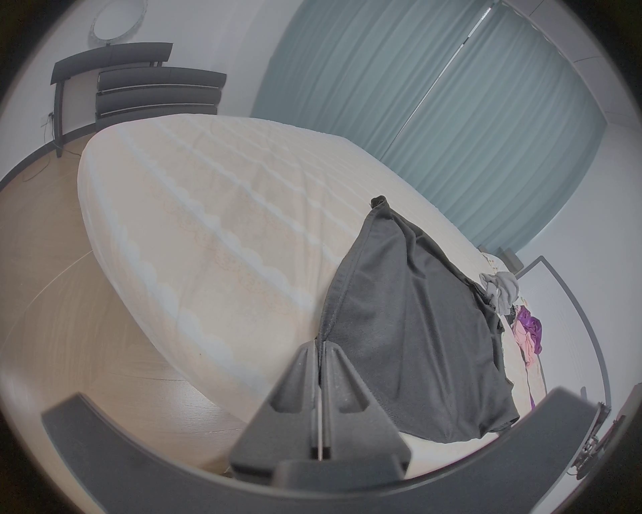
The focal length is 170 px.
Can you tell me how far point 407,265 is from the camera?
265 mm

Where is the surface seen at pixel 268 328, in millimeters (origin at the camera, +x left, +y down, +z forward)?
(39, 54, 122)

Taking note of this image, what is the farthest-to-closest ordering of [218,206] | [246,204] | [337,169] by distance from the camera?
[337,169] → [246,204] → [218,206]

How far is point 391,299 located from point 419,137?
64.72 inches

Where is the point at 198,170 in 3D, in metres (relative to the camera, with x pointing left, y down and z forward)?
(0.162, -0.116, 0.186)

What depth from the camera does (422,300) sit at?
22.2cm

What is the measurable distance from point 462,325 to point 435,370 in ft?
0.484

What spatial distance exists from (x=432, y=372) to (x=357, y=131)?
1781 mm

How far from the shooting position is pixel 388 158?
4.535ft

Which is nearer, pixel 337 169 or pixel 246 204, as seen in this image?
pixel 246 204

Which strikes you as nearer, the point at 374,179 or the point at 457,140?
the point at 374,179

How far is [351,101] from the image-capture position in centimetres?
122.9

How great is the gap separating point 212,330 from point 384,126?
1.772 meters

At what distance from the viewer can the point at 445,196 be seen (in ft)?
4.319

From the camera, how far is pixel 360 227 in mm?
277

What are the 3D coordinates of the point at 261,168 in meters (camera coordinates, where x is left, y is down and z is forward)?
(0.096, -0.144, 0.256)

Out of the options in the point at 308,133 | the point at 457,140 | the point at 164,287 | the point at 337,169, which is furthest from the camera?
the point at 457,140

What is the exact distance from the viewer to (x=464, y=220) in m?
1.321

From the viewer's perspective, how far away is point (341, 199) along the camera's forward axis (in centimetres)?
31.4

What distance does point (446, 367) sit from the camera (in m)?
0.158

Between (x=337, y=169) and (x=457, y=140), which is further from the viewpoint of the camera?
(x=457, y=140)

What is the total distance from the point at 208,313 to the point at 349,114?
1.834 metres

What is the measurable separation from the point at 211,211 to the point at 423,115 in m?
1.739
